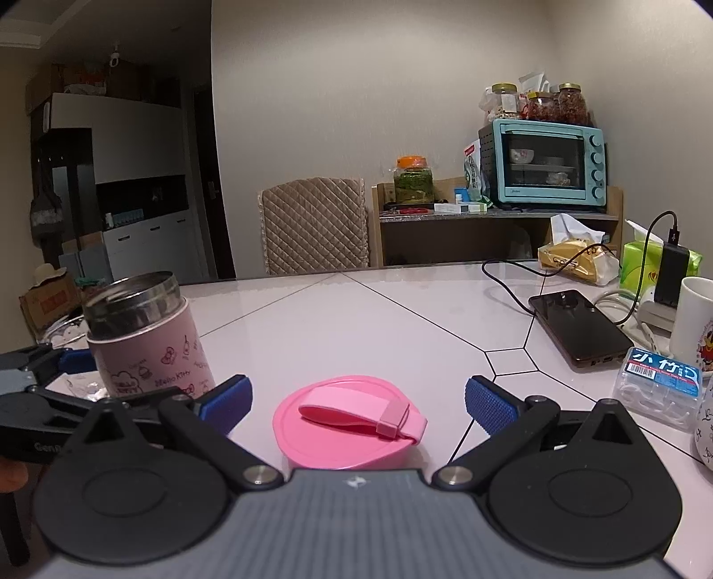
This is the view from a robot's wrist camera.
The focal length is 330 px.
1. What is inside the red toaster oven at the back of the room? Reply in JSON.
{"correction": "the toaster oven is light blue, not red", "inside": "bowls or dishes"}
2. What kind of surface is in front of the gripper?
A white tabletop with dark lines
3. Tell which is farther away: the white tiled desk at <357, 321> or the pink lid at <348, 423>.
the white tiled desk
4. As seen in the photo, which lies farther from the camera: the spot at <400, 135> or the spot at <225, 420>?
the spot at <400, 135>
5. How far away from the viewer does the spot at <604, 272> sit, in centimetres? Roughly is fine.
approx. 43 centimetres
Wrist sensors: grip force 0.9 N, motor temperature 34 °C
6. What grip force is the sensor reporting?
The reported grip force is 0.9 N.
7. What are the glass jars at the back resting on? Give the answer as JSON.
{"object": "glass jars", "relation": "on top of", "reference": "toaster oven"}
8. the depth at the phone at <579, 330>, in centimetres? Roughly is fine.
approx. 29 centimetres
